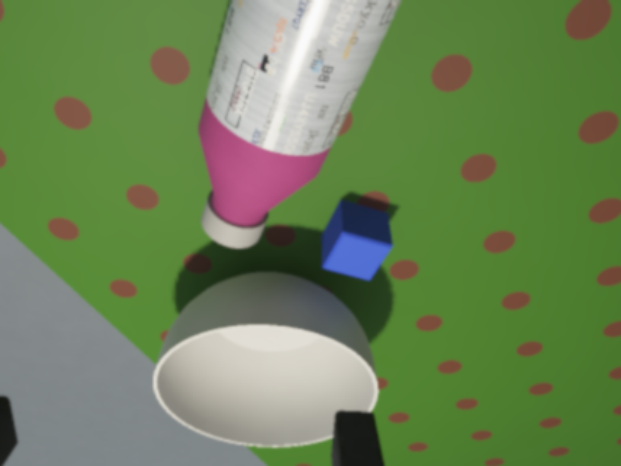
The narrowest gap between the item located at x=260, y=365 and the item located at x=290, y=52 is 3 cm.
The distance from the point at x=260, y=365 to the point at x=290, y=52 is 24 cm.
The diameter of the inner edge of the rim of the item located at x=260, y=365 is 12 cm.
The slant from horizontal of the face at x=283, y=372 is 52 deg.
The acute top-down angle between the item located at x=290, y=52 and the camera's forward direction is 21 deg.
